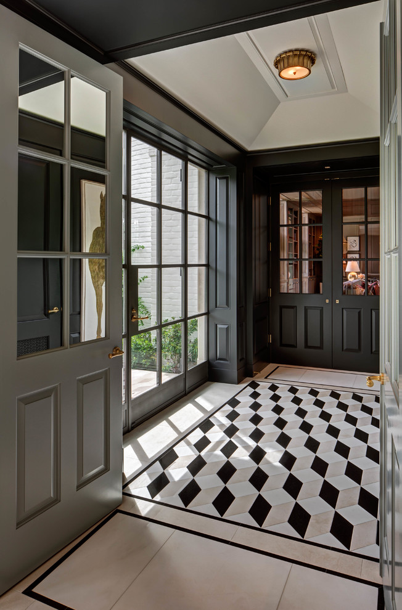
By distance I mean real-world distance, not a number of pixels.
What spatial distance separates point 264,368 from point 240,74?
11.1 feet

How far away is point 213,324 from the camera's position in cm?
479

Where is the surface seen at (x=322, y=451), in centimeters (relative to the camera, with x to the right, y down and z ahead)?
(86, 104, 301)

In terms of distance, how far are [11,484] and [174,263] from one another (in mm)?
2614

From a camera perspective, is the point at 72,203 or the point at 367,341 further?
the point at 367,341

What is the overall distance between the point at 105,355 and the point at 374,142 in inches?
144

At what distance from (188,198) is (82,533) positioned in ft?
10.2

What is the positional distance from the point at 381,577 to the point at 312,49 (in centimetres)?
326

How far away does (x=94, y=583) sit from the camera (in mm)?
1762

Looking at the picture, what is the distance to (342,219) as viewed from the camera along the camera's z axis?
5.27 meters

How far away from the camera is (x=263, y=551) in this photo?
197 cm

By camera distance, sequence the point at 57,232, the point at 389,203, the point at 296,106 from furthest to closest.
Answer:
the point at 296,106 → the point at 57,232 → the point at 389,203

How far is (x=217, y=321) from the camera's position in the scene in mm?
4770

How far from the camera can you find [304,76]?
133 inches

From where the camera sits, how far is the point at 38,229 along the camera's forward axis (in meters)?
1.81

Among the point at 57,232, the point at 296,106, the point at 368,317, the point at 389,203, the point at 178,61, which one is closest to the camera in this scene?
the point at 389,203

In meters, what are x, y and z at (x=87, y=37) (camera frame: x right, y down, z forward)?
(-0.54, -1.27, 2.02)

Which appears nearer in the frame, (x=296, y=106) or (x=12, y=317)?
(x=12, y=317)

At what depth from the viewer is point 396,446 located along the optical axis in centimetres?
113

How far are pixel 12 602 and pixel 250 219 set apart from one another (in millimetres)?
4096

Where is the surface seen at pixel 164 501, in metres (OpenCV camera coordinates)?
(-0.20, 1.10, 2.37)

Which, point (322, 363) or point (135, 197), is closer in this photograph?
point (135, 197)

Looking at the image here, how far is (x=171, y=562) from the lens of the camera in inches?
74.5
